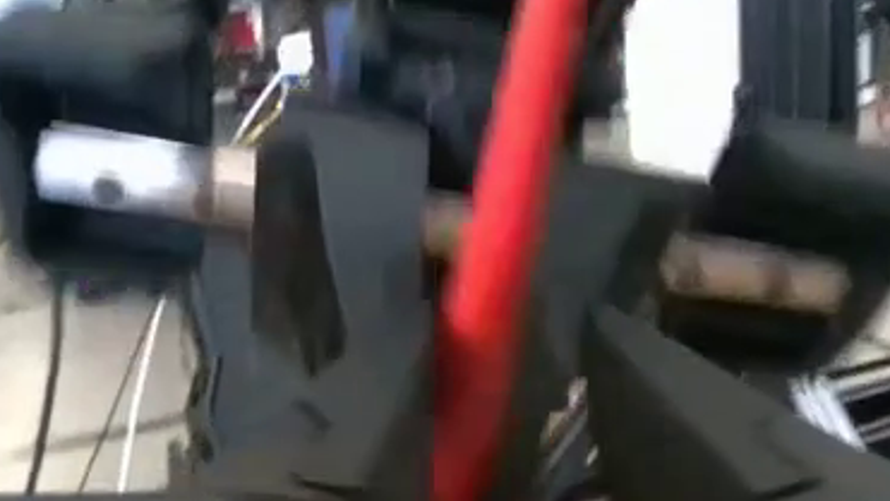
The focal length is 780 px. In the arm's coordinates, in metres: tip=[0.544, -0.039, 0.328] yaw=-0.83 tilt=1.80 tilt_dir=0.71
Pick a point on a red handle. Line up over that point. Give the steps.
Red handle: at (507, 219)
Where the gripper would land: (522, 412)
Offset right in the picture ≈ 0.001 m
Offset up in the picture ≈ -0.008 m (measured parallel to the ground, though from here the point appears above the landing spot)
Picture right, in the arm's axes = (cos(yaw), sin(yaw)) = (cos(-0.83), sin(-0.83)) = (0.675, -0.738)
Picture up, in the arm's axes = (-sin(yaw), cos(yaw)) = (0.738, 0.675)
Move = offset right · picture right + offset up · picture up = 0.001 · (0.675, -0.738) + (-0.008) · (0.738, 0.675) = (-0.005, -0.006) m
New position = tip + move = (0.544, -0.039) + (-0.005, -0.006) = (0.539, -0.045) m
Length of the move = √((-0.005)² + (-0.006)²) = 0.008 m
Lined up already (within 0.02 m)? 0.008 < 0.02, so yes
